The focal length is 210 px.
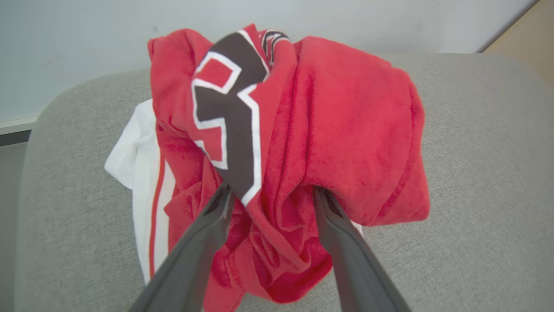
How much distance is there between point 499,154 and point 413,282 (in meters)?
0.193

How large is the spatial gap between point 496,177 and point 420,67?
172mm

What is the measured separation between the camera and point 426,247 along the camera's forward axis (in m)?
0.159

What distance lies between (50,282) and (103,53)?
0.418 meters

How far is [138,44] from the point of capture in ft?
1.273

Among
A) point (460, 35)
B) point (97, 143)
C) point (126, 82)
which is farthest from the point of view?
point (460, 35)

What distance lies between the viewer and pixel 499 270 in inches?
6.27

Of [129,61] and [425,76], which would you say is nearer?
[425,76]

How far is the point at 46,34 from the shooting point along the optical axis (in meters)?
0.328

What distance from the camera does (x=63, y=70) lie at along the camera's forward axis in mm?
388

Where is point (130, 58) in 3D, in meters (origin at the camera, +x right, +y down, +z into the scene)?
(-0.282, -0.226, 0.407)

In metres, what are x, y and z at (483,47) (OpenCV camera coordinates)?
(0.674, -0.401, 0.622)

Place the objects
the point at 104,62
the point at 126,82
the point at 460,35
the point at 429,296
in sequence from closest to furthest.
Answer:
the point at 429,296 < the point at 126,82 < the point at 104,62 < the point at 460,35

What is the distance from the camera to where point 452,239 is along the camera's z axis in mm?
165

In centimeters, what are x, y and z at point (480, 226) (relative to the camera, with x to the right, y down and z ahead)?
(18.2, 4.7, 17.4)

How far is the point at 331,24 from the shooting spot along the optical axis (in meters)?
0.452

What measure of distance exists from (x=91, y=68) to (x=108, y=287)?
455 mm

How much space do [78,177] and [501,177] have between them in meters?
0.406

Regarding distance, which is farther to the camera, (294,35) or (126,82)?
(294,35)

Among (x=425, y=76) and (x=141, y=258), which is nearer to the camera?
(x=141, y=258)

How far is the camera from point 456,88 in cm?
26.8

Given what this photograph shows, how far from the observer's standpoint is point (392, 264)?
0.494 ft

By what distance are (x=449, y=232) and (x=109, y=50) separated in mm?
571
